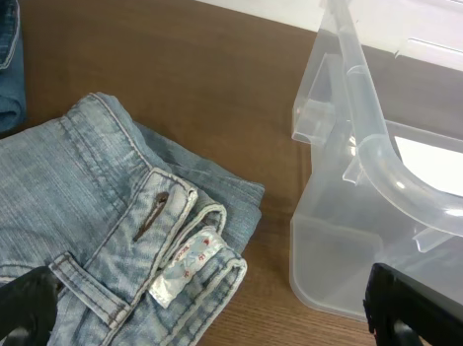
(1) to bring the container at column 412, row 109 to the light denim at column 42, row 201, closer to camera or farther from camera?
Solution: closer
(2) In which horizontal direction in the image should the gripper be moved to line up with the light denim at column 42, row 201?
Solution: left
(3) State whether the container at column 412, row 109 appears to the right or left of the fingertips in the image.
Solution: right
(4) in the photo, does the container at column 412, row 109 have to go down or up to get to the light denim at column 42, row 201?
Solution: down
